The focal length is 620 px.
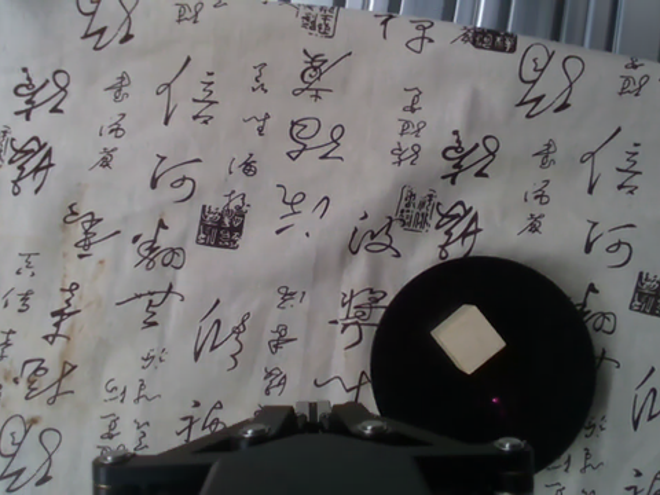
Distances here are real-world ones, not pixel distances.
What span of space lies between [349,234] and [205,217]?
102mm

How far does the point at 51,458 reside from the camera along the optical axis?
42.2cm

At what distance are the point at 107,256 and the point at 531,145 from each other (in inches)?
12.02

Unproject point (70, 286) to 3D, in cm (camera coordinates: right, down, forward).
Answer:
(-18.0, 2.7, 43.2)

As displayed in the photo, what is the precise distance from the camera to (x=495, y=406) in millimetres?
419

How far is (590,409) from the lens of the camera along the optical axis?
1.403ft

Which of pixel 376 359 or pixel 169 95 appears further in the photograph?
pixel 169 95

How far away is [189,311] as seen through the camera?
0.431 meters

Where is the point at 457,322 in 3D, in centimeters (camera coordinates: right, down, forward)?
(7.9, 4.7, 38.9)

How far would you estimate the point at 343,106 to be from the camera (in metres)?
0.435

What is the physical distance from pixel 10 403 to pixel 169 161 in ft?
0.648

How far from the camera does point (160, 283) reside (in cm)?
43.2

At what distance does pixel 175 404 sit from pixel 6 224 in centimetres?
17.2

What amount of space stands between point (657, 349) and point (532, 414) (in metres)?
0.099

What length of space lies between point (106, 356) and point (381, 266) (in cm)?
20.0

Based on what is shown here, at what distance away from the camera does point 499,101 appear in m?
0.429

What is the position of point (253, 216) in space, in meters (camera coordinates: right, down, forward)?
(-0.054, -0.022, 0.434)

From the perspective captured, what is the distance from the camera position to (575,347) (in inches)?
16.35

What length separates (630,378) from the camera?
1.415 ft

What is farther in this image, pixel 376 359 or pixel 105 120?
pixel 105 120
